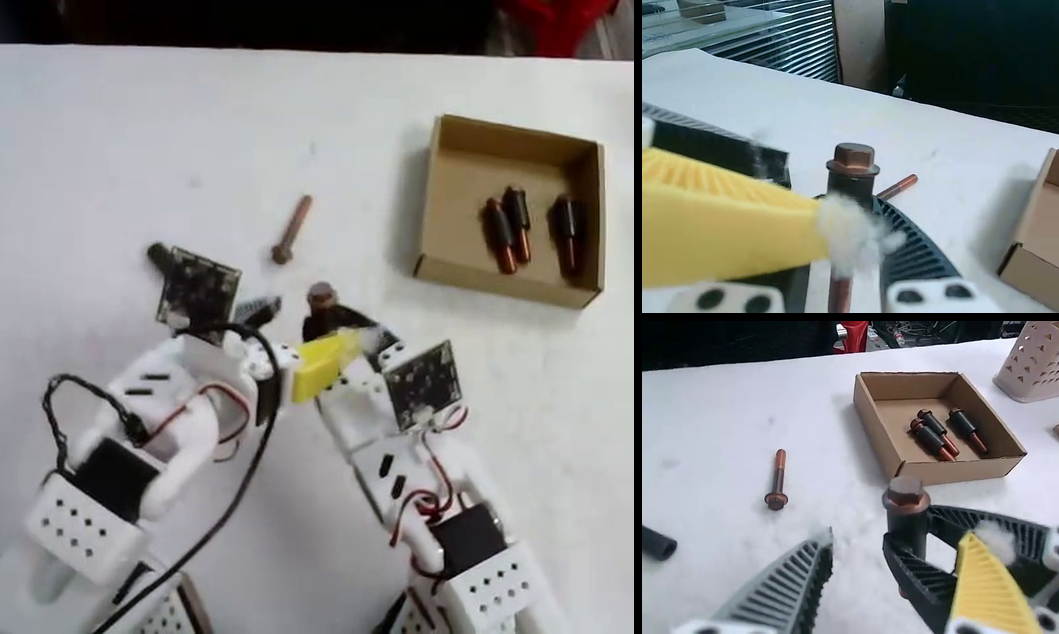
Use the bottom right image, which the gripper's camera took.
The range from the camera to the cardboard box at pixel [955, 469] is 30.3 centimetres.
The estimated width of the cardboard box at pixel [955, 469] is 16.6 centimetres.
